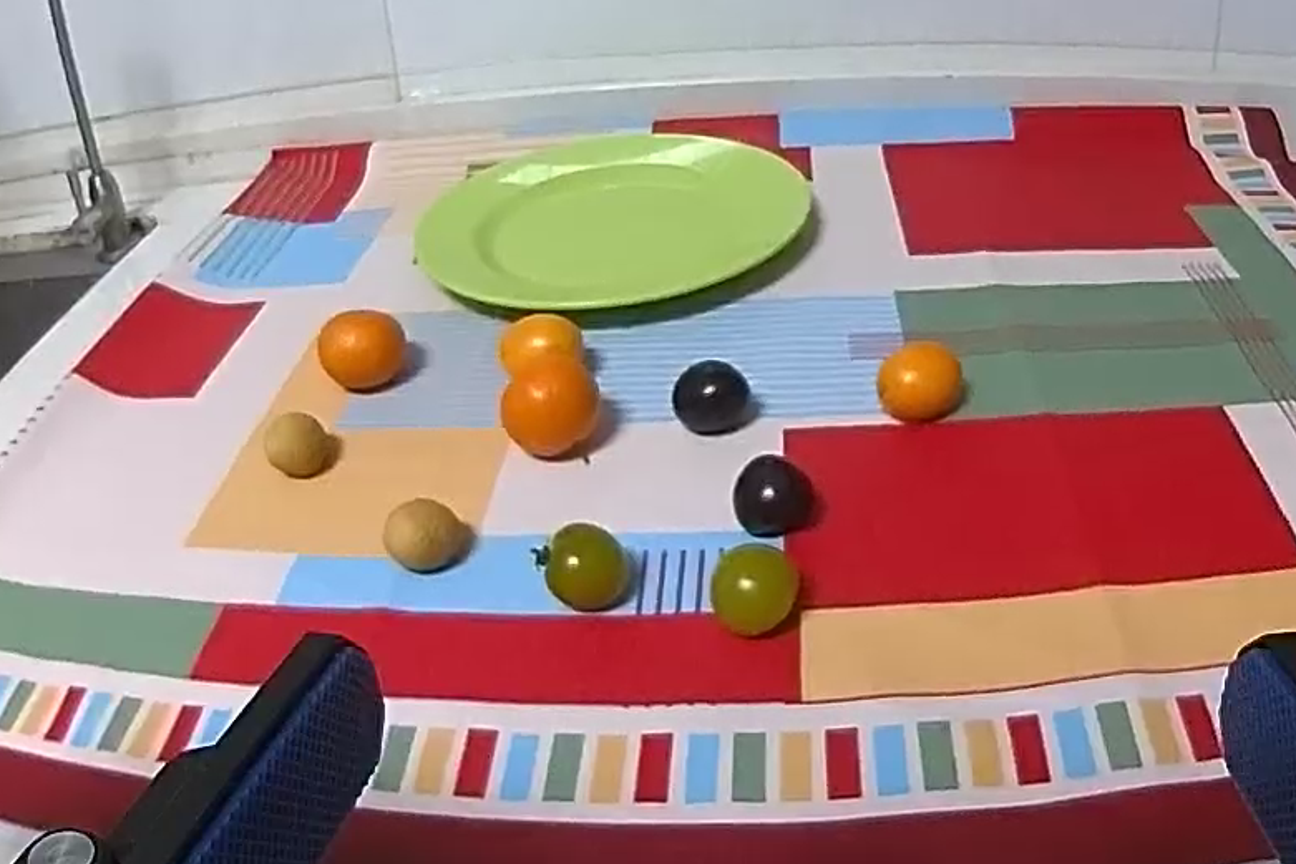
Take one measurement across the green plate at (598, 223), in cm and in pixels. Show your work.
Physical span ≈ 21.8 cm
Edges: (416, 239), (811, 204)
Span in pixels = √((811 − 416)² + (239 − 204)²) = 397 px
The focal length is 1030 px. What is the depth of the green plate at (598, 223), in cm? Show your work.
Depth = focal length × physical span ÷ span in pixels = 1030 × 21.8 ÷ 397 = 56.6 cm
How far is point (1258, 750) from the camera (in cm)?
9.7
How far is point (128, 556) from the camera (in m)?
0.339
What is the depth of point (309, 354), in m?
0.469
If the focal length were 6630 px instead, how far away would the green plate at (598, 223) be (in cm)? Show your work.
Depth = focal length × physical span ÷ span in pixels = 6630 × 21.8 ÷ 397 = 364.1 cm
